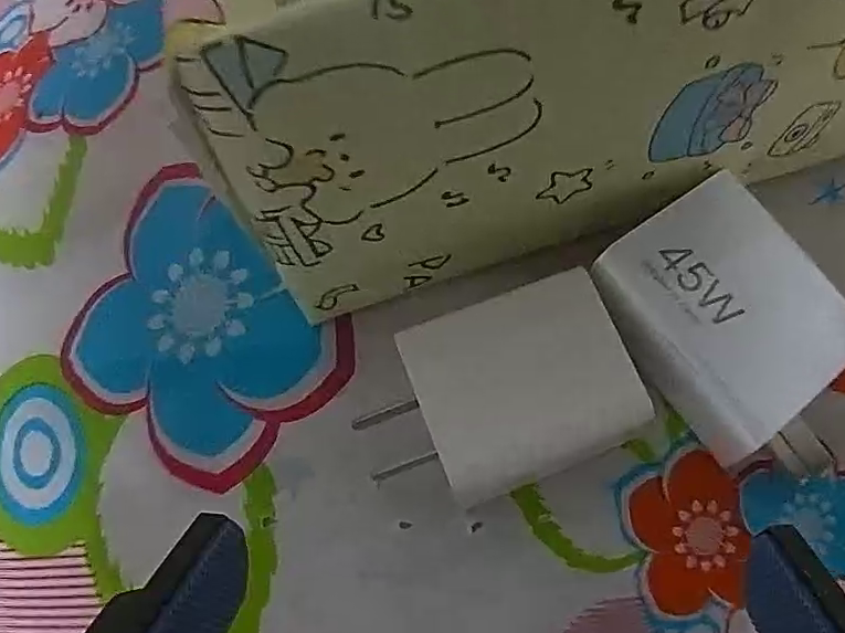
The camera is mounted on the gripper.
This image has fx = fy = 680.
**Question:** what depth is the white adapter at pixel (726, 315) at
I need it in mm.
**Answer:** The white adapter at pixel (726, 315) sits about 143 mm away.

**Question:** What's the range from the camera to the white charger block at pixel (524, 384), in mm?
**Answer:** The white charger block at pixel (524, 384) sits about 140 mm away.

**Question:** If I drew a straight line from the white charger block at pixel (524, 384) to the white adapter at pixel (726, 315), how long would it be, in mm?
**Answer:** Close to 47 mm.

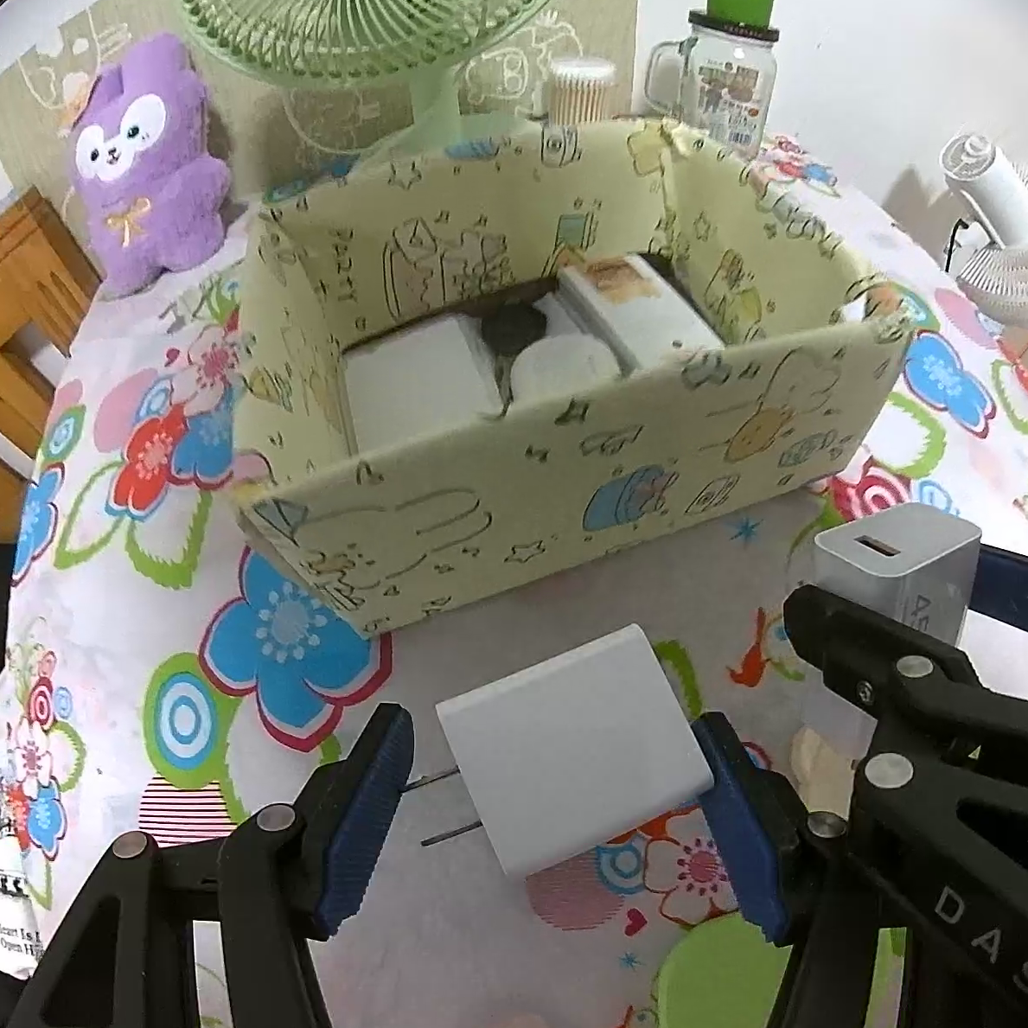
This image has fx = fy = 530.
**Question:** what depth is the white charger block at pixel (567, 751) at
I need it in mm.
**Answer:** The white charger block at pixel (567, 751) sits about 97 mm away.

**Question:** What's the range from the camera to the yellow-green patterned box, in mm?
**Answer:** The yellow-green patterned box sits about 126 mm away.

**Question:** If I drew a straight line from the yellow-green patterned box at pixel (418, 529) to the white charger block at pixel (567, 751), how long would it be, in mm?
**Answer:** Close to 64 mm.

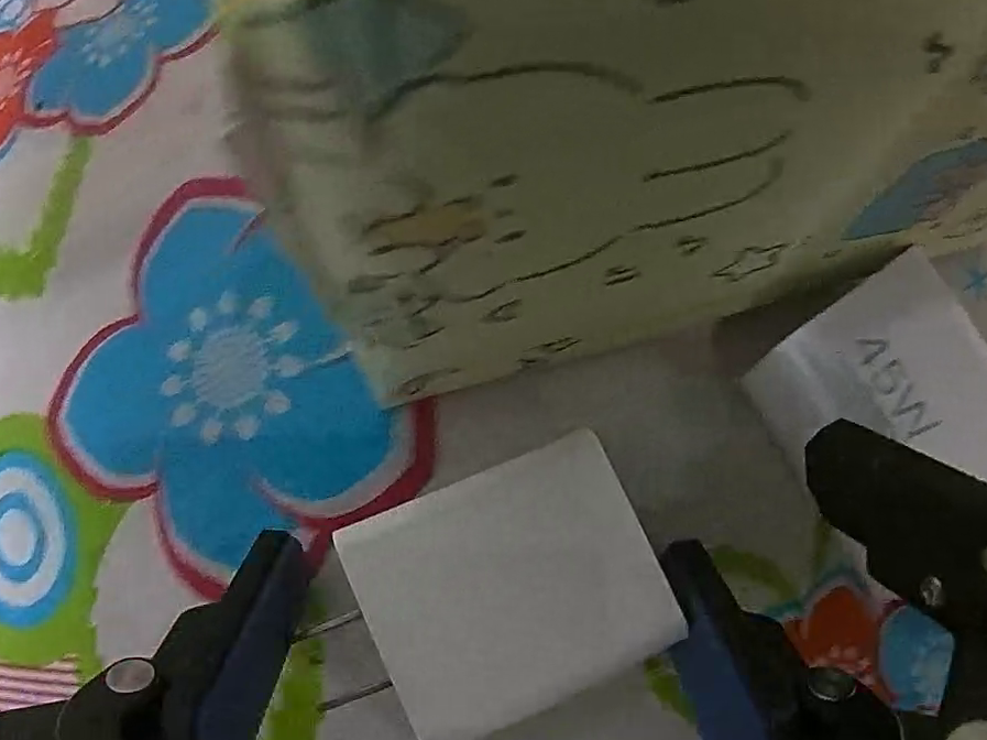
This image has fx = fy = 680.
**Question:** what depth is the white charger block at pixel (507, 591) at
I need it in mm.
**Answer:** The white charger block at pixel (507, 591) sits about 97 mm away.

